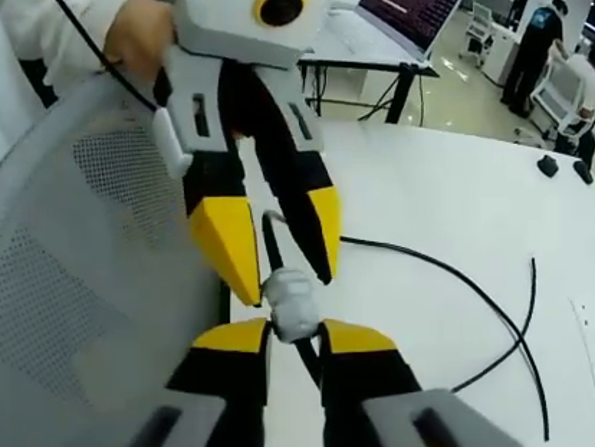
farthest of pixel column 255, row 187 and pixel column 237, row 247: Pixel column 255, row 187.
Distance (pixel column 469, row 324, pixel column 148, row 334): 37.4 cm.
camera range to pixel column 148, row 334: 23.5 cm.
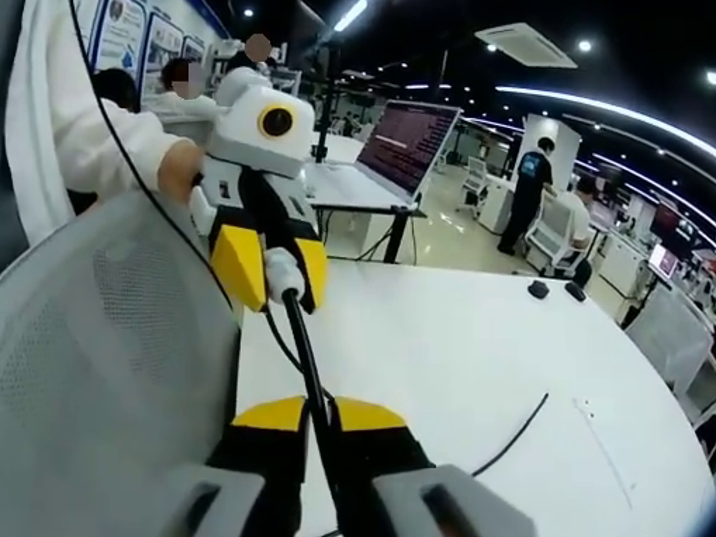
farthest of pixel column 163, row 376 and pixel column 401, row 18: Pixel column 401, row 18.
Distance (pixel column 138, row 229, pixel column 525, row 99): 621.9 cm.
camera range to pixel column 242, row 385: 32.5 cm.
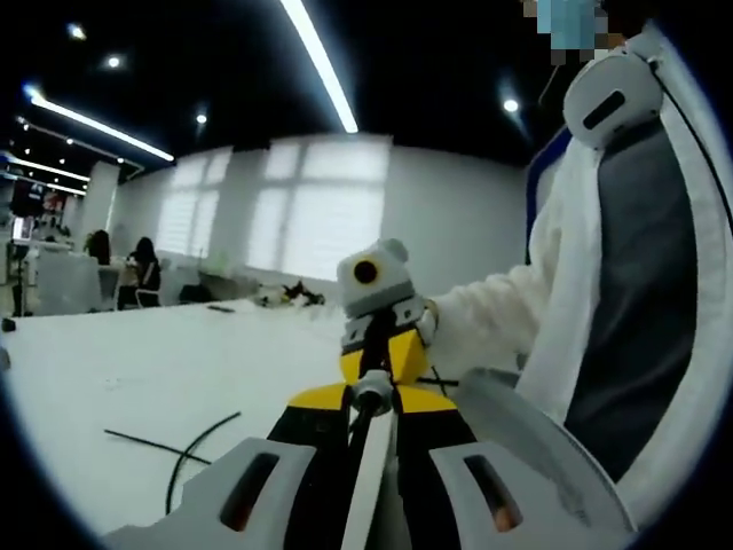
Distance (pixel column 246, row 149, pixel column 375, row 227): 194.3 cm.
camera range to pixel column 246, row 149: 243.8 cm.
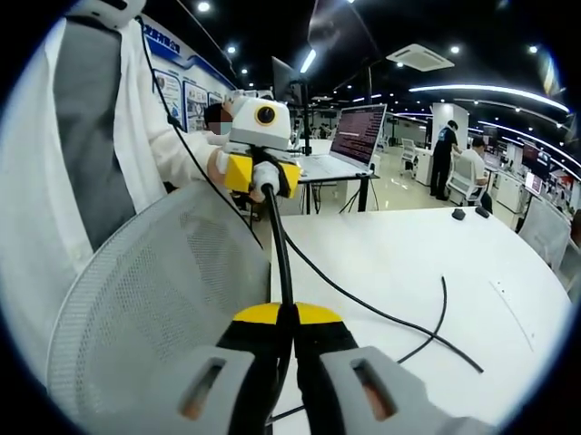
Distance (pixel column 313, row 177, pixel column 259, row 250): 29.0 cm.
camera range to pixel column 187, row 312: 19.7 cm.
